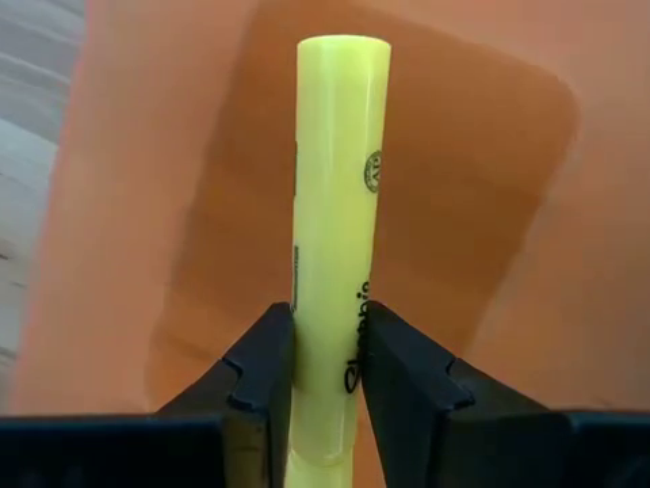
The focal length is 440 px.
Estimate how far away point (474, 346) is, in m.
0.152
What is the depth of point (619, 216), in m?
0.136
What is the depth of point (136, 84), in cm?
14.7
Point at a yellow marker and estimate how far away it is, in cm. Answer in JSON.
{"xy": [343, 61], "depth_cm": 7.8}
